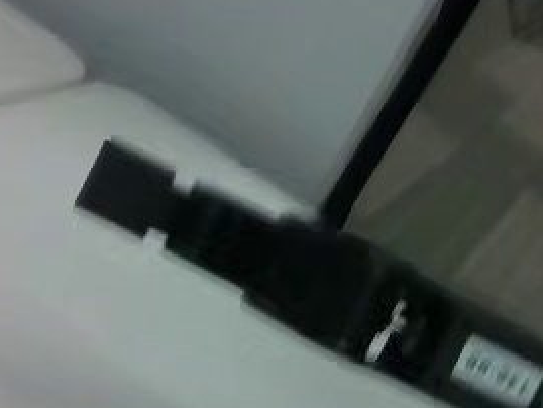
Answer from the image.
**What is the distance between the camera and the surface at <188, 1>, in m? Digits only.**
0.756

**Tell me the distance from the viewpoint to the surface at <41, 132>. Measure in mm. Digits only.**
627

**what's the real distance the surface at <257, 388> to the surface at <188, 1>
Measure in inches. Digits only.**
12.2

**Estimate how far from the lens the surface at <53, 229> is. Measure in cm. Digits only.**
55.4

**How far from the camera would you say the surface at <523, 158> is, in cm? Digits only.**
362.8

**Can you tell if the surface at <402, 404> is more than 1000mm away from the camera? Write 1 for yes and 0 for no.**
0

